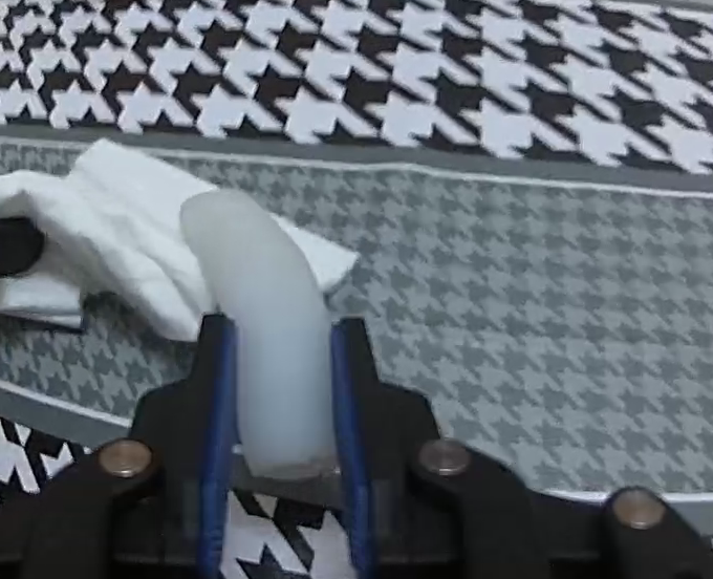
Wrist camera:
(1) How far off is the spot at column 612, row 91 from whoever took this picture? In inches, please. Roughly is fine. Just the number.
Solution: 9
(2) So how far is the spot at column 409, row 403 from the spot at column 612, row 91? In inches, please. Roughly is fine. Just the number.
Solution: 7
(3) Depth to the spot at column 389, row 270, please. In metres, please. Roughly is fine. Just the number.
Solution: 0.19
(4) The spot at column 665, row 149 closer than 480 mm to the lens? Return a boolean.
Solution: true
